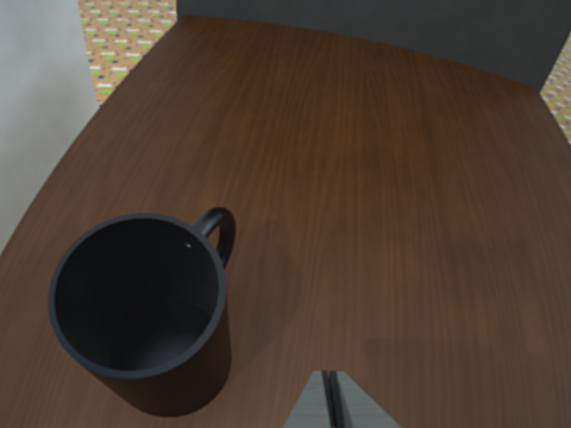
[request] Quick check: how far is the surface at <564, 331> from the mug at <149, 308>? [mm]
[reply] 312
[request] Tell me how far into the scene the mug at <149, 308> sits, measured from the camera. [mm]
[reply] 228
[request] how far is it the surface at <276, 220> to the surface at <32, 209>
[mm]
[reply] 201
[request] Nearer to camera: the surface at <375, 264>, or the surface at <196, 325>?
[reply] surface at <196, 325>
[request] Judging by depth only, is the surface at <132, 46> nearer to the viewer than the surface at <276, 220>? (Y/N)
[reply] N
